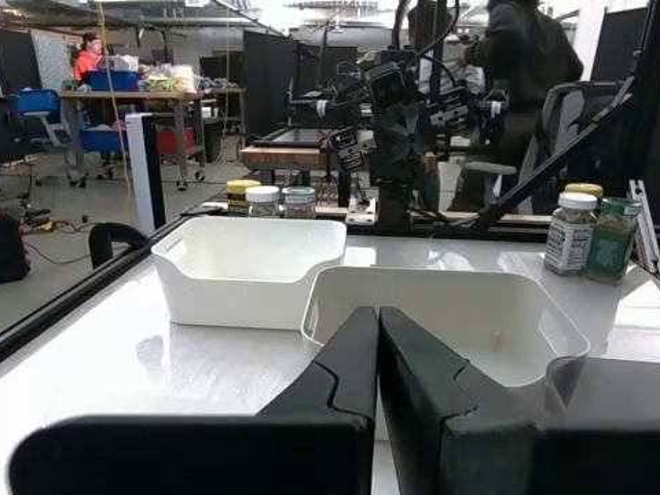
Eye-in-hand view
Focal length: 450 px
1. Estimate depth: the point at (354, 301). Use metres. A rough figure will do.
0.41 metres
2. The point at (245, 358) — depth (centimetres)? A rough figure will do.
41 centimetres
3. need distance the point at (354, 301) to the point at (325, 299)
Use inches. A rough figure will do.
1 inch
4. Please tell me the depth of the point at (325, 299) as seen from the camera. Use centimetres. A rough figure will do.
40 centimetres
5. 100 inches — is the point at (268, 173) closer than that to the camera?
yep
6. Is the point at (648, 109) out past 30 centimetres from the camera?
yep
